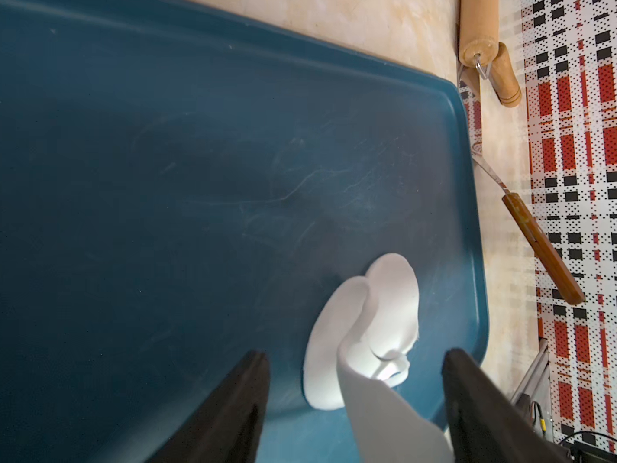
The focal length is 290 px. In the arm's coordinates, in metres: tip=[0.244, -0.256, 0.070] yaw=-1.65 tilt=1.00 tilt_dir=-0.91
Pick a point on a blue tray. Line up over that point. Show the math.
Blue tray: at (158, 148)
Going straight down, the gripper lands at: (265, 335)
Error right in the picture ≈ -0.046 m
Error up in the picture ≈ 0.069 m
Picture right, in the arm's axes = (cos(yaw), sin(yaw)) = (cos(-1.65), sin(-1.65)) = (-0.079, -0.997)
Picture up, in the arm's axes = (-sin(yaw), cos(yaw)) = (0.997, -0.079)
Move = error right * picture right + error up * picture up = -0.046 * (-0.079, -0.997) + 0.069 * (0.997, -0.079) = (0.072, 0.040) m
Goal = tip + move = (0.244, -0.256) + (0.072, 0.040) = (0.316, -0.216) m
Length of the move = sqrt(0.072^2 + 0.040^2) = 0.082 m
Lined up already (within 0.02 m)? 0.082 >= 0.02, so no
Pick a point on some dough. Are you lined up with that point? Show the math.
Dough: at (386, 305)
Going straight down, the gripper lands at: (265, 335)
Error right in the picture ≈ 0.085 m
Error up in the picture ≈ 0.001 m
Picture right, in the arm's axes = (cos(yaw), sin(yaw)) = (cos(-1.65), sin(-1.65)) = (-0.079, -0.997)
Picture up, in the arm's axes = (-sin(yaw), cos(yaw)) = (0.997, -0.079)
Move = error right * picture right + error up * picture up = 0.085 * (-0.079, -0.997) + 0.001 * (0.997, -0.079) = (-0.006, -0.085) m
Goal = tip + move = (0.244, -0.256) + (-0.006, -0.085) = (0.238, -0.341) m
Length of the move = sqrt((-0.006)^2 + (-0.085)^2) = 0.085 m
Lined up (within 0.02 m)? 0.085 >= 0.02, so no
